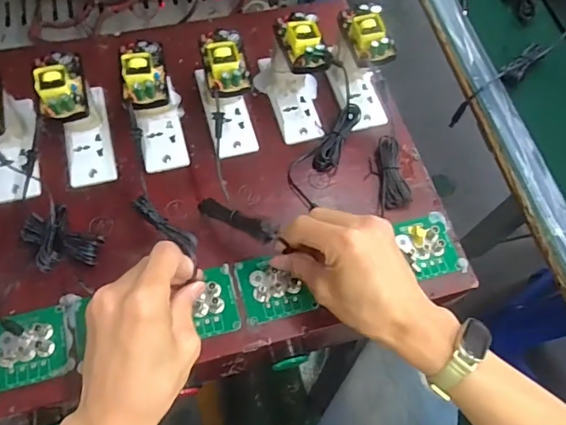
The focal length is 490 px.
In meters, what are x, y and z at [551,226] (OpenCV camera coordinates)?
(0.279, 0.015, 0.514)

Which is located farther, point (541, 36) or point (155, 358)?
point (541, 36)

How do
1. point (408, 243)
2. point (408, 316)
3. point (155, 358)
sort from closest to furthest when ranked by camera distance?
1. point (155, 358)
2. point (408, 316)
3. point (408, 243)

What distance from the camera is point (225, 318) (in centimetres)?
44.3

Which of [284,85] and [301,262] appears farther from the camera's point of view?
[284,85]

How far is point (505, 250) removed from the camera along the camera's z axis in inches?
45.34

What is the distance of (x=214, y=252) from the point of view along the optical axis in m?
0.471

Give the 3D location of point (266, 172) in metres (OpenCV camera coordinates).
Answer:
(-0.017, -0.041, 0.519)

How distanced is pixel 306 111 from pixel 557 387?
824 millimetres

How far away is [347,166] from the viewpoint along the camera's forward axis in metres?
0.531

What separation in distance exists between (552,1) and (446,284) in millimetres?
454

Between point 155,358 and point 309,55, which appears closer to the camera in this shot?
point 155,358

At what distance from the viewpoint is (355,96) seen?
564mm

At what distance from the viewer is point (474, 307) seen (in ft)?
3.889

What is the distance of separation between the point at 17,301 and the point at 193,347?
0.184m

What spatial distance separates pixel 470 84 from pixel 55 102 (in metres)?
0.459

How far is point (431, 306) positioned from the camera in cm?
39.5

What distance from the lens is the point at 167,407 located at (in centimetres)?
33.8

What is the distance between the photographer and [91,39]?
0.579 metres

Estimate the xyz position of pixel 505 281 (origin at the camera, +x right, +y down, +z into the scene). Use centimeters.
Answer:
(51.9, 16.1, 114.8)

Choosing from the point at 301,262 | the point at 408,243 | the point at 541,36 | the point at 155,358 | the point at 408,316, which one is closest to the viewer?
the point at 155,358

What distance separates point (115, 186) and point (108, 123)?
74 millimetres

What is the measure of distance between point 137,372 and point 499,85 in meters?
0.508
